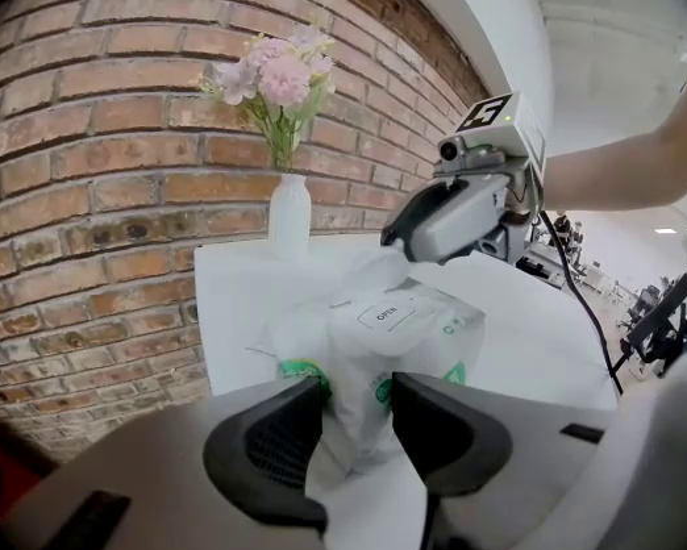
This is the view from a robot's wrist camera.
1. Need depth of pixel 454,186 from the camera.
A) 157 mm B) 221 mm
A
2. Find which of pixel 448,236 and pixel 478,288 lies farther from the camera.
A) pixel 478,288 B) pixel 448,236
A
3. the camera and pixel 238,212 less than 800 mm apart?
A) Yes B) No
A
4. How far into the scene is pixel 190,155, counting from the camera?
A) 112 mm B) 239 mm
B
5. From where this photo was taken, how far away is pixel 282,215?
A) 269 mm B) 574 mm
A
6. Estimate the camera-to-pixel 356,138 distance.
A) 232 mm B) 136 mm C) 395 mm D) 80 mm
C
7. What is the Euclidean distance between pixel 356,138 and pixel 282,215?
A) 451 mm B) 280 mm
B
